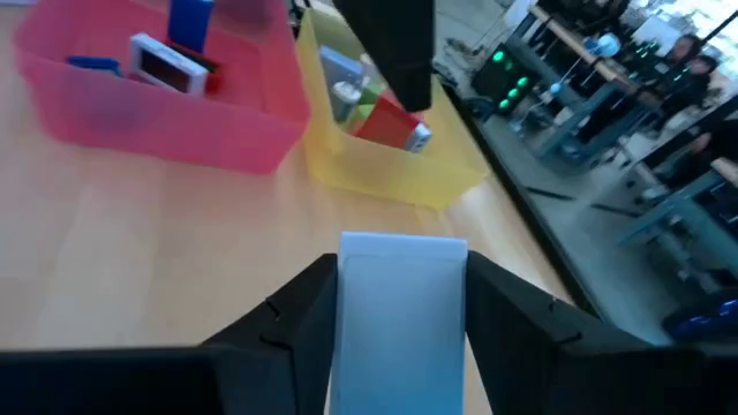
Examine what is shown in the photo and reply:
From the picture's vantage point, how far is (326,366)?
0.086m

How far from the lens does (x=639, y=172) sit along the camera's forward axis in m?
3.642

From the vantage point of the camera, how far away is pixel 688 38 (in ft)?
10.479

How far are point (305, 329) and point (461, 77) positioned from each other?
12.715 ft

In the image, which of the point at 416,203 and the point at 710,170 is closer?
the point at 416,203

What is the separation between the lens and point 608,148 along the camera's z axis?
336.1cm

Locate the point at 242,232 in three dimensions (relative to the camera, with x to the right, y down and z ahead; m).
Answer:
(-0.093, 0.019, 0.280)

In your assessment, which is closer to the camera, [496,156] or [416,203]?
[416,203]

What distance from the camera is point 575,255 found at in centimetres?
236.1

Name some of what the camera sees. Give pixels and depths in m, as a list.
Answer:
- pale blue-white rectangular block (401, 302): 0.097 m

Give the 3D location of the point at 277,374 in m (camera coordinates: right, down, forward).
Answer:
(-0.013, 0.024, 0.054)

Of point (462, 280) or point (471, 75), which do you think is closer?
point (462, 280)

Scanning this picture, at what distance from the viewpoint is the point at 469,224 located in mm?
437

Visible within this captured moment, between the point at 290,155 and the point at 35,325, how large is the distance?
0.229 meters

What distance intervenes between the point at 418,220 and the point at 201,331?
0.239m

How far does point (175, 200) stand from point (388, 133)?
0.202m

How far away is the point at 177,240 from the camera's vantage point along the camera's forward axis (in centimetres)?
25.0

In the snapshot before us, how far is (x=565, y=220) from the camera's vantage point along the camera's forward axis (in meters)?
2.629
